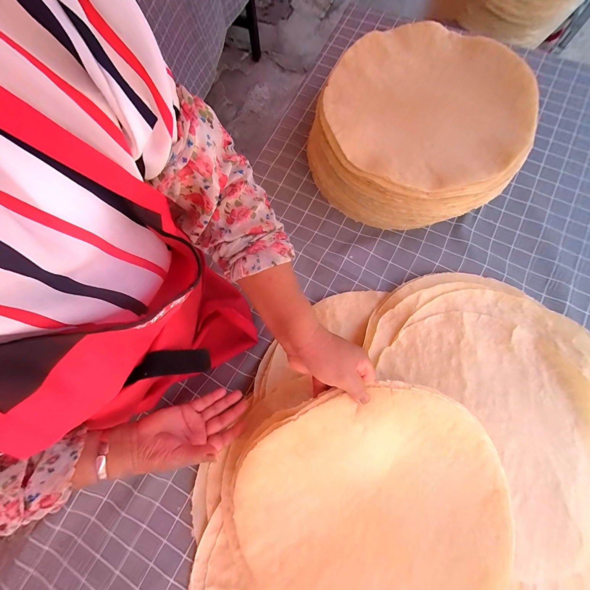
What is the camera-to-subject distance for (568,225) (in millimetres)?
551

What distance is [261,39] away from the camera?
5.454 feet

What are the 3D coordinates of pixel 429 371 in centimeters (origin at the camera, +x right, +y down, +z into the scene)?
(21.7, 12.4, 44.1)

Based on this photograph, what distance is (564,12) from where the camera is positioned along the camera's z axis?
796 millimetres

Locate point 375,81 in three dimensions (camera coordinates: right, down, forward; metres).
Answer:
(0.150, -0.397, 0.508)

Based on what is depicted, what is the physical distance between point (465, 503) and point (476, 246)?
1.404ft

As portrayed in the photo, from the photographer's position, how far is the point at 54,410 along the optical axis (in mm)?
210

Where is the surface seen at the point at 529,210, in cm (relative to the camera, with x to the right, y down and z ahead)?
(48.2, -17.5, 56.2)

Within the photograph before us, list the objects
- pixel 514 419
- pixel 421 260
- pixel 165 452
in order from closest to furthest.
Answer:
pixel 165 452 < pixel 514 419 < pixel 421 260

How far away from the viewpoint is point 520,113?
48.5cm

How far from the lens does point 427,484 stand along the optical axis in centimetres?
37.1

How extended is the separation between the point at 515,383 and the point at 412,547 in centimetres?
28.8

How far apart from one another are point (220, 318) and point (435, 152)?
464mm

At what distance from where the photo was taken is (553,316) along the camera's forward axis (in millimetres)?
469

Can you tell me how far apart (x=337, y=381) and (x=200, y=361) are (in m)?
0.18

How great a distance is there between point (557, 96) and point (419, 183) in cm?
54.1

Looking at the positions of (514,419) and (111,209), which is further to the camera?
(514,419)

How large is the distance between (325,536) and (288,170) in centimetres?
65.2

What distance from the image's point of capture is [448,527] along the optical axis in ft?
1.20

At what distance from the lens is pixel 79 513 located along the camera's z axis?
0.44 meters

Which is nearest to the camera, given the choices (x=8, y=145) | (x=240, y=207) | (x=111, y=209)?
(x=8, y=145)

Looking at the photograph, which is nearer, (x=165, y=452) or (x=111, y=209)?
(x=111, y=209)

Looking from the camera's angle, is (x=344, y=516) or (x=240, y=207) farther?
(x=344, y=516)
